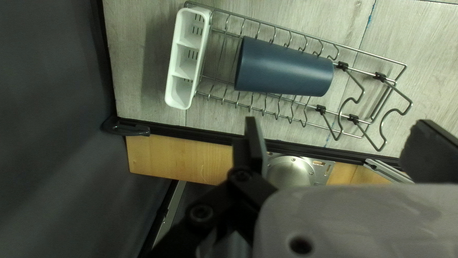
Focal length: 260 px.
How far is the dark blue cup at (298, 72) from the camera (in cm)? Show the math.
Real size ≈ 15.3 cm
Opposite edges: (237, 62), (332, 78)
Size in pixels = √((332 − 237)² + (78 − 62)²) = 96 px
Depth = focal length × real size ÷ size in pixels = 260 × 15.3 ÷ 96 = 41.4 cm
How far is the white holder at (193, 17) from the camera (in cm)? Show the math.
Real size ≈ 4.9 cm
Opposite edges: (170, 55), (202, 60)
Size in pixels = √((202 − 170)² + (60 − 55)²) = 32 px
Depth = focal length × real size ÷ size in pixels = 260 × 4.9 ÷ 32 = 39.8 cm
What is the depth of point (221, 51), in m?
0.48
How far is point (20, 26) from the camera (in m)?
0.35
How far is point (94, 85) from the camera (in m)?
0.51
